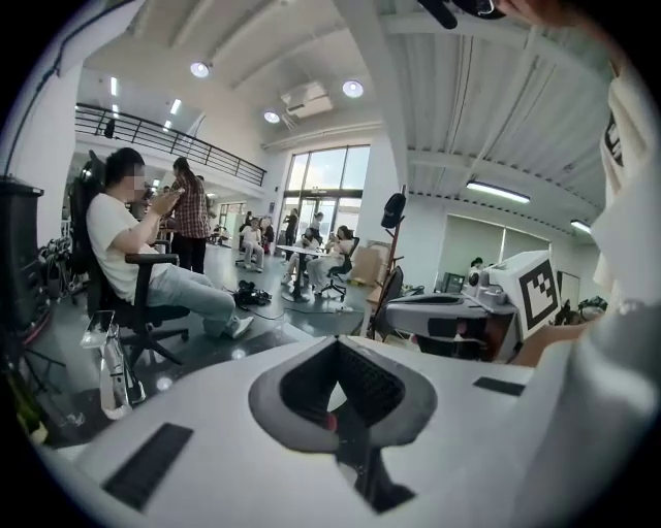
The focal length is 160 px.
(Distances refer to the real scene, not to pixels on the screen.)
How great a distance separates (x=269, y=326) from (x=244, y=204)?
20.820 feet

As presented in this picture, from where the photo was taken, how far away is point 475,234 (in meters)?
3.241

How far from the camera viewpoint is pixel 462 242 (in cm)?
339.2

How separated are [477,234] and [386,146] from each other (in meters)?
3.583

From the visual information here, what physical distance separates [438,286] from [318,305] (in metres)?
3.308

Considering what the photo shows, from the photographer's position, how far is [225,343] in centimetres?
100.0

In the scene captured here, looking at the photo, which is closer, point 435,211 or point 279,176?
point 435,211

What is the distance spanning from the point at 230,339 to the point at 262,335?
37.17 inches

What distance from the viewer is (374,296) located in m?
1.492

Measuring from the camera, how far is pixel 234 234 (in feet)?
16.578

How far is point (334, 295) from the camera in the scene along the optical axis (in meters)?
2.775

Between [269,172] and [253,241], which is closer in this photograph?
[253,241]

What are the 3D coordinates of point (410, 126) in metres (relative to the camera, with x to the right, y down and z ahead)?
(1.012, -1.770, 1.544)

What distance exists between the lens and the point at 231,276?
252.0cm

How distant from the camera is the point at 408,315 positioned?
0.466 ft

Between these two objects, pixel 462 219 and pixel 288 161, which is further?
pixel 288 161

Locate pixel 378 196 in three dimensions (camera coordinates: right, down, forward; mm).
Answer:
(1276, -1822, 4145)
